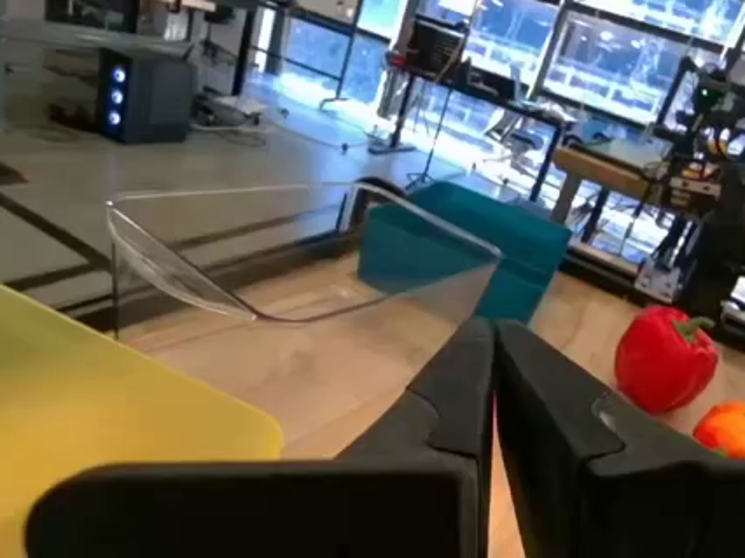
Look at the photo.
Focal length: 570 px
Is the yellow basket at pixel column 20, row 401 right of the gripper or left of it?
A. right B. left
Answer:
B
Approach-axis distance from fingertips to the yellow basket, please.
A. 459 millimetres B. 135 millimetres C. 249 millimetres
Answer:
B
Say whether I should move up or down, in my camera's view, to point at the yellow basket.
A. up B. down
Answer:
B
